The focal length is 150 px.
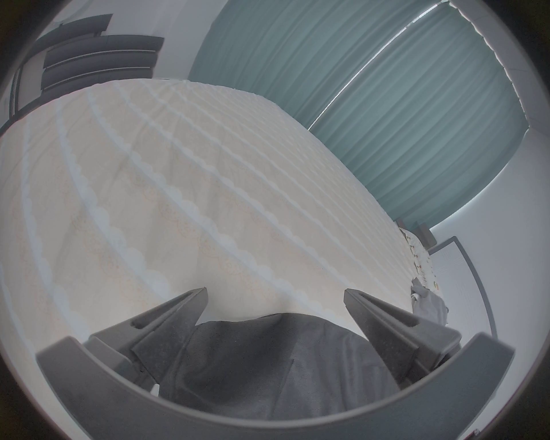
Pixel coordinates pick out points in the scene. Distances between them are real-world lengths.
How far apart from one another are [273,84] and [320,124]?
1.892 ft

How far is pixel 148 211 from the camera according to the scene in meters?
0.124

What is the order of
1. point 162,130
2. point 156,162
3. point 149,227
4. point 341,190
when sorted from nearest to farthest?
point 149,227 → point 156,162 → point 162,130 → point 341,190

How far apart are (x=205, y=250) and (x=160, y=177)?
0.356 ft

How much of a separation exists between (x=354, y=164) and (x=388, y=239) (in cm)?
86.9

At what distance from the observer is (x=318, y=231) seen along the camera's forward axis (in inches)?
11.04

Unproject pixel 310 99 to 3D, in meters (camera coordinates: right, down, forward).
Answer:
(0.305, -1.039, 1.046)

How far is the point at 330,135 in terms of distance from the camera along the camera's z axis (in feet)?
3.812

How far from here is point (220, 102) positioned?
0.387m

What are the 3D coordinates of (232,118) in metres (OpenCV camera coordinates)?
(-0.119, -0.286, 0.360)

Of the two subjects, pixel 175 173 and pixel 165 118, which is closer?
pixel 175 173

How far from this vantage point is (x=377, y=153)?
3.551ft

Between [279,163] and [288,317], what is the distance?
12.44 inches

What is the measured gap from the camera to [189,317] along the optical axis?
0.068 m

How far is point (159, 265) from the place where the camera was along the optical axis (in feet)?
0.355

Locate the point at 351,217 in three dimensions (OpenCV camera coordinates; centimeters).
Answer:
(23.6, -0.8, 43.1)

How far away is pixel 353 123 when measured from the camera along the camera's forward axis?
3.381 ft

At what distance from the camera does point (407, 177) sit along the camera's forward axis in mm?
1084

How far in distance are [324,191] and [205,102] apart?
433mm

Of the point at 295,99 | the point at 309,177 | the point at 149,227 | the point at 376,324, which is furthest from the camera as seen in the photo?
the point at 295,99

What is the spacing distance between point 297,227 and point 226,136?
0.798 ft

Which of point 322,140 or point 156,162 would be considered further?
point 322,140
